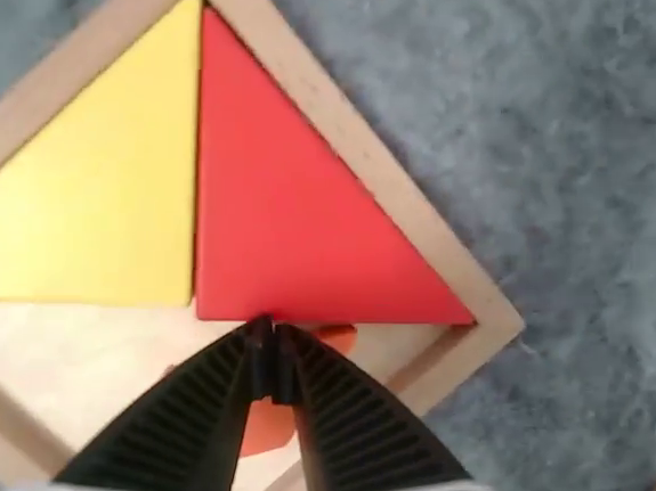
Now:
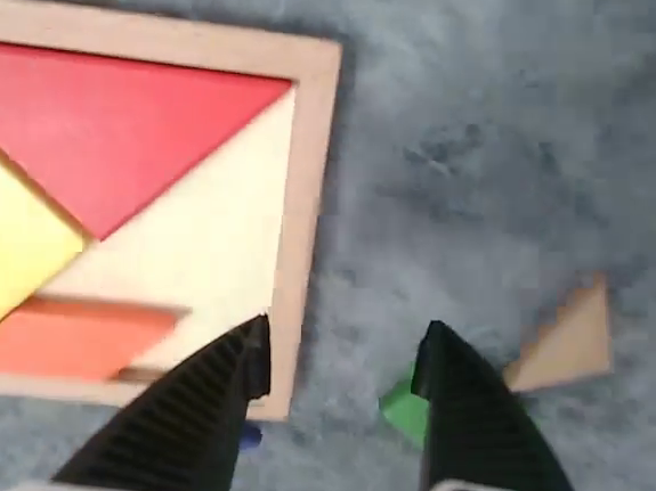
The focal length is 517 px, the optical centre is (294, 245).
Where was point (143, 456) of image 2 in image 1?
on the gripper
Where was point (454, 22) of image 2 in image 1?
[569, 217]
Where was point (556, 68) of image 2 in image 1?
[651, 275]
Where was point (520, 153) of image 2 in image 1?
[611, 350]
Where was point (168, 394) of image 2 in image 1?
on the gripper
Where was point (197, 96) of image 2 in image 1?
[319, 245]
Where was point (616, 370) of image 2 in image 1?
out of view
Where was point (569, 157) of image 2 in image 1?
[653, 360]
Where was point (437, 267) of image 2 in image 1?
[514, 458]
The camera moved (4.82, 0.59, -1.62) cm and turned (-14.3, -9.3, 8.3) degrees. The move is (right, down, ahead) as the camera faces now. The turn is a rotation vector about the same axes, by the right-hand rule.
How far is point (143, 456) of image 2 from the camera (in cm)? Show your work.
Match in image 1: it moves with the camera, so can't triangulate
Estimated depth ≈ 8.3 cm
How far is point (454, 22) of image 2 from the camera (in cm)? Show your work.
Match in image 1: (569, 217)
Lens distortion: small
Corrected for the turn = (569, 217) rotated by (14.3, 9.3, -8.3) degrees = (691, 18)
Disparity in x = 691 − 454 = 237 px
Pixels from centre = 691 − 294 = 397 px
Depth = (focal length × move right − pixels from centre × move ahead) / disparity = (517 × 4.82 − 397 × (-1.62)) / 237 = (2491.94 − (-643.14)) / 237 = 3135.08 / 237 = 13.2 cm
